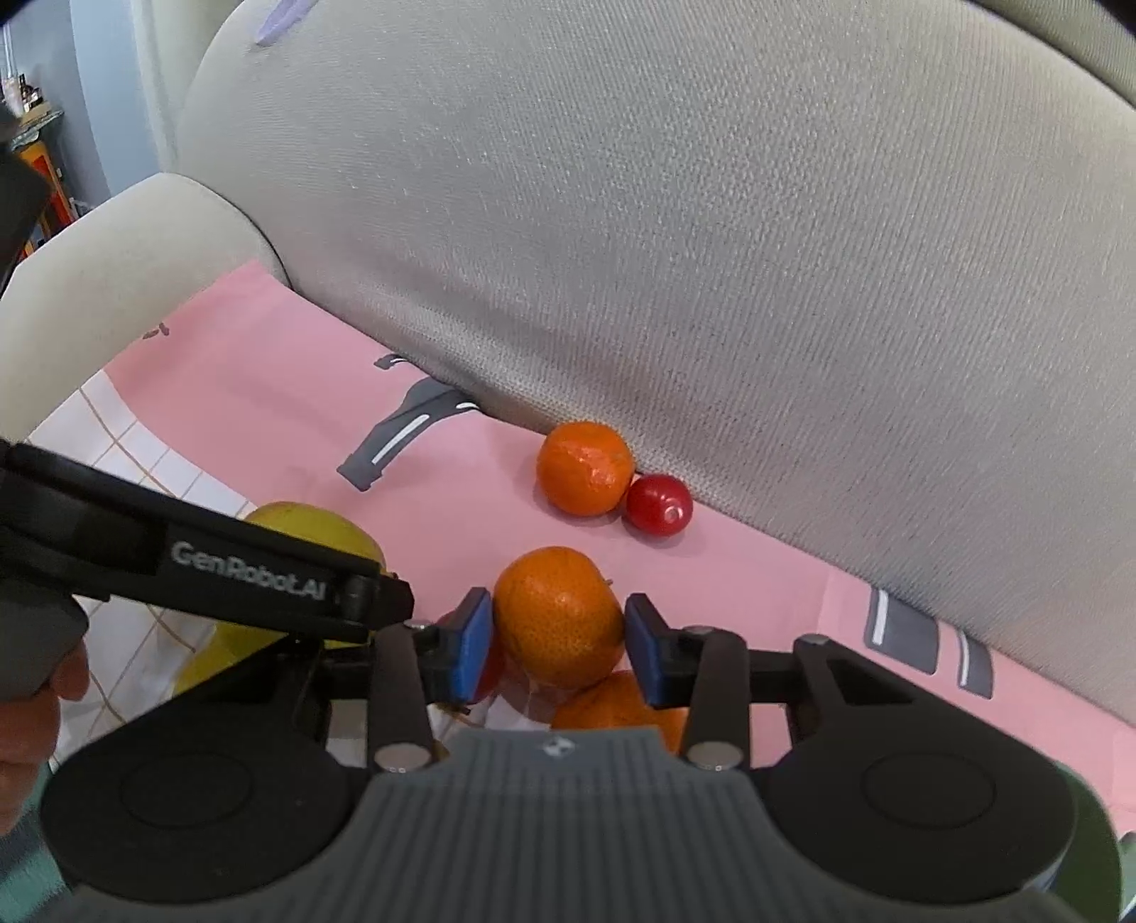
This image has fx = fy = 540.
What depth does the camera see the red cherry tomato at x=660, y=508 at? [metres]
Approximately 0.223 meters.
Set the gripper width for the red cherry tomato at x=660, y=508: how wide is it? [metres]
Roughly 0.029 meters.
